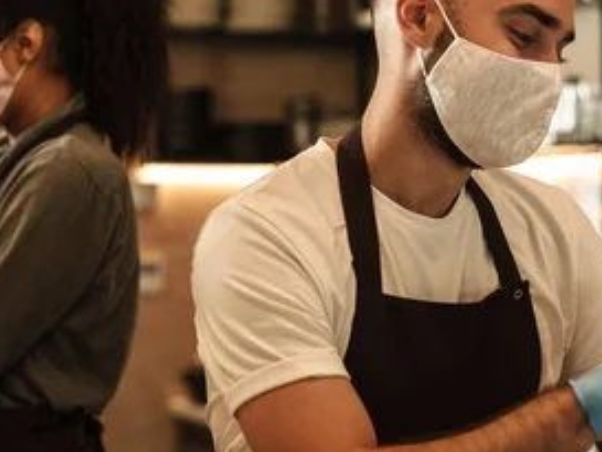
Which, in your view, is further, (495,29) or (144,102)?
(144,102)

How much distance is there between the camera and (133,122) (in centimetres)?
291

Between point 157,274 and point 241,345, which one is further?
point 157,274

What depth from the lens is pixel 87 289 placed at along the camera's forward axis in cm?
267

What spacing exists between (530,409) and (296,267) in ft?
1.03

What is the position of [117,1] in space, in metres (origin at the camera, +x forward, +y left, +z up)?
(2.89, 0.30, 0.37)

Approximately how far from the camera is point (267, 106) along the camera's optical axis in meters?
6.15

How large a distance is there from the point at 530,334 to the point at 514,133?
9.5 inches

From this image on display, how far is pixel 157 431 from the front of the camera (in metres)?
5.41

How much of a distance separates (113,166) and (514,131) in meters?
0.87

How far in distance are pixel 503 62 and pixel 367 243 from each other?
26cm

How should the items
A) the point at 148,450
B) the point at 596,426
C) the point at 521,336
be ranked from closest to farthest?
the point at 596,426 → the point at 521,336 → the point at 148,450

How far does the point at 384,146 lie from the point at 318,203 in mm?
115

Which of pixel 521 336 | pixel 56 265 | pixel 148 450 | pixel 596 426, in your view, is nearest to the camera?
pixel 596 426

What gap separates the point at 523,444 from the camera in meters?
1.75

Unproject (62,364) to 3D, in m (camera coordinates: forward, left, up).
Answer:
(2.67, 0.37, -0.21)

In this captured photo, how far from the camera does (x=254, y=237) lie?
1.95m

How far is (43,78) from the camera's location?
9.44 feet

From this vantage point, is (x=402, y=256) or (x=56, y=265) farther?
(x=56, y=265)

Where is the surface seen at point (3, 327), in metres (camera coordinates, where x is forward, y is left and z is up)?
(2.57, 0.44, -0.15)

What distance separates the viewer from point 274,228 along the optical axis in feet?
6.39

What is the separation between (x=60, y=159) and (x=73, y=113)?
0.67 feet

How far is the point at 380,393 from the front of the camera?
1.97 meters
